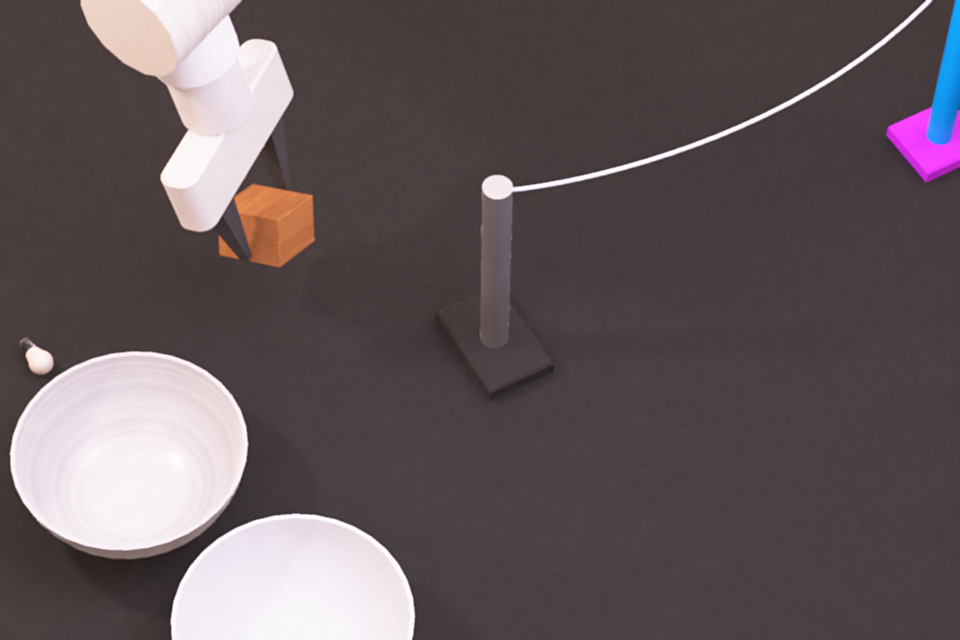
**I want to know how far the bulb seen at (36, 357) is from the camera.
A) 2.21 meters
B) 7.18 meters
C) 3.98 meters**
A

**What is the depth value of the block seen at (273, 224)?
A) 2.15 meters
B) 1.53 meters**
A

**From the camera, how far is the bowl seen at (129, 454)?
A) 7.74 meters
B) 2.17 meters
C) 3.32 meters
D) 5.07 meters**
B

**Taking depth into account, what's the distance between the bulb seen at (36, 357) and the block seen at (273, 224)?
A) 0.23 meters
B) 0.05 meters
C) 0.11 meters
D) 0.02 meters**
A

